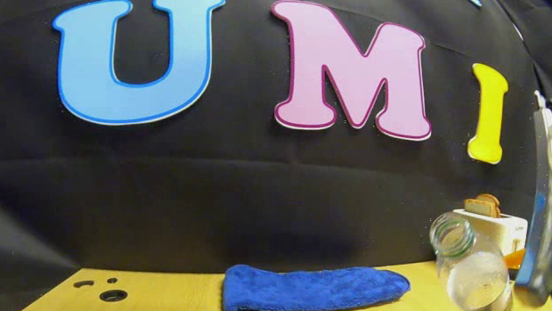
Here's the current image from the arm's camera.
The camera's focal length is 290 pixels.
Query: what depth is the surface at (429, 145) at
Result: 54.5 cm
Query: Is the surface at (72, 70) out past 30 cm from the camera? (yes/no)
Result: yes
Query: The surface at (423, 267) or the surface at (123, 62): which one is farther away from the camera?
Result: the surface at (423, 267)
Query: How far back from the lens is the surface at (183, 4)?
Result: 43.5 cm
